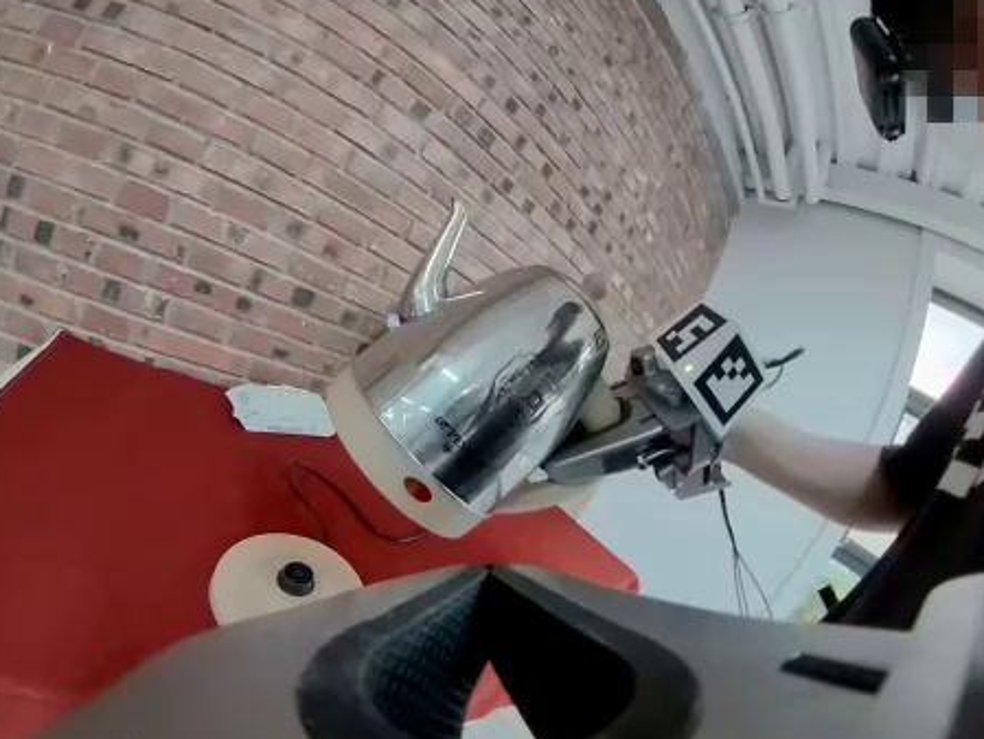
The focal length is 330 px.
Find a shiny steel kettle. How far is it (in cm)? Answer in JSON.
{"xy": [461, 398], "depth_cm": 18.8}
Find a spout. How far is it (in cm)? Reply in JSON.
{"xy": [421, 297], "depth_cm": 22.7}
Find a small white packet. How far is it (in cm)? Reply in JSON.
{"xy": [285, 411], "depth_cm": 55.3}
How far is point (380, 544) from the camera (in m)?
0.433
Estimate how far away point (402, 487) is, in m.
0.185
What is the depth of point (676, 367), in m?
0.221
